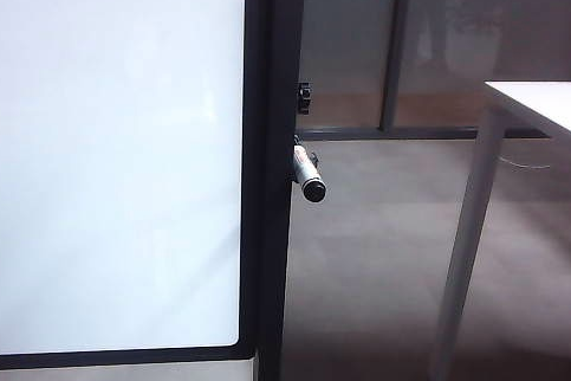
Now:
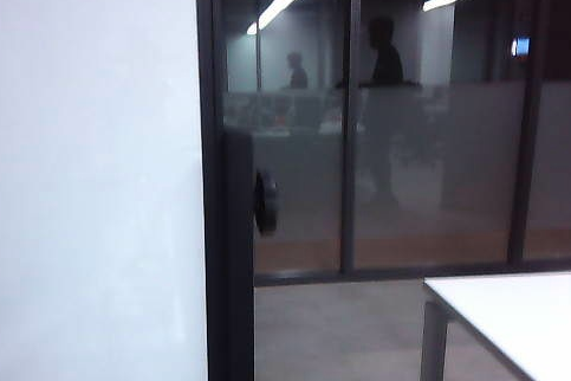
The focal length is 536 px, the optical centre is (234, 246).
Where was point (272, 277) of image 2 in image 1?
[306, 131]
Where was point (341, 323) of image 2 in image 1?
[375, 176]
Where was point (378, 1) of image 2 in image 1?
out of view
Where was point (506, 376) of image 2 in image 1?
[547, 229]
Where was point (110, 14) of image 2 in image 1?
out of view
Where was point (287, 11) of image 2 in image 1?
out of view
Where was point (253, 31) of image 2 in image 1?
out of view
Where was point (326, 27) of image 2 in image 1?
out of view
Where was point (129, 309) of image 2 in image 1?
out of view
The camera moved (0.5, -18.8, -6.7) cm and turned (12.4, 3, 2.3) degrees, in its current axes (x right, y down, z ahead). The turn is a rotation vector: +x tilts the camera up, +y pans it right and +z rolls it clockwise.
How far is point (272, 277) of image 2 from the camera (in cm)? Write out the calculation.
Same point in image 1: (306, 131)
Lens distortion: small
With the camera's turn undone = (306, 131) rotated by (-12.4, -3, -2.3) degrees = (274, 247)
Disparity in y = 247 - 277 = -30 px
Pixels from centre = 247 - 246 = 1 px
Depth = (focal length × move down - pixels from centre × move ahead) / disparity = (536 × (-18.8) - 1 × (-6.7)) / (-30) = (-10076.8 - (-6.7)) / (-30) = -10070.1 / (-30) = 335.7 cm
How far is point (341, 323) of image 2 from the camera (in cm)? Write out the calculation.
Same point in image 1: (375, 176)
Lens distortion: small
With the camera's turn undone = (375, 176) rotated by (-12.4, -3, -2.3) degrees = (344, 288)
Disparity in y = 288 - 323 = -35 px
Pixels from centre = 288 - 246 = 42 px
Depth = (focal length × move down - pixels from centre × move ahead) / disparity = (536 × (-18.8) - 42 × (-6.7)) / (-35) = (-10076.8 - (-281.4)) / (-35) = -9795.4 / (-35) = 279.9 cm
